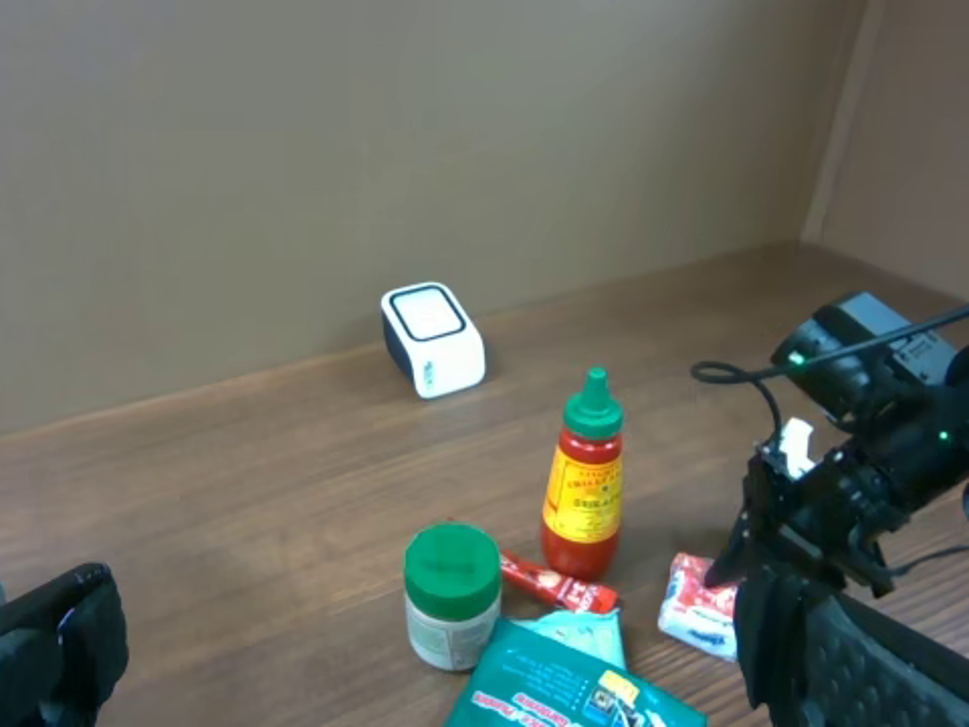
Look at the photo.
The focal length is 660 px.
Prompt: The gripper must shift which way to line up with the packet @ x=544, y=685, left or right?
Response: right

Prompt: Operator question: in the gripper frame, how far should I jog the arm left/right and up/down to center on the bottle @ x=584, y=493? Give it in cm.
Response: right 10.4, down 21.8

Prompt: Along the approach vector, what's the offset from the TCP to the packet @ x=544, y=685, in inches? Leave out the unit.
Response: 7.8

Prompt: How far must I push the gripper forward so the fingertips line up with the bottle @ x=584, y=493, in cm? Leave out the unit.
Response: 31.3

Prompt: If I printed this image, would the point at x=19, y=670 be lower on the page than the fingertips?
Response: yes

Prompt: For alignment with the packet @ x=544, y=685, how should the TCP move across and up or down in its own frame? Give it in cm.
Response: right 6.3, down 27.4

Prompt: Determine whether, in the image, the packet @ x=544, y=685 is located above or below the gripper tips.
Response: below

